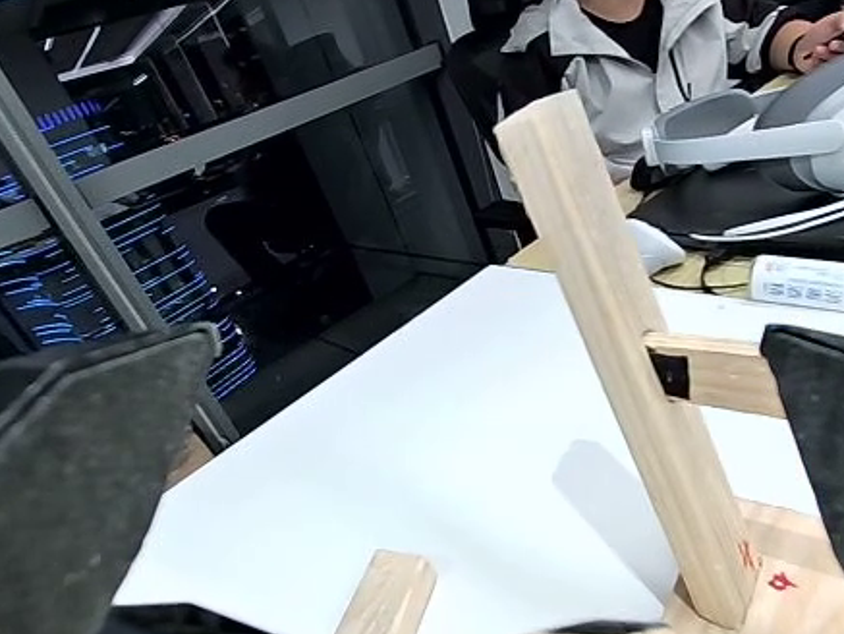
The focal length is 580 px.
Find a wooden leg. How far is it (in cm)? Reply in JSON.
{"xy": [549, 144], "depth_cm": 20.1}
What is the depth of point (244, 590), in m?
0.374
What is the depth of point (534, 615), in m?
0.295
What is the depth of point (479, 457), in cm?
41.2
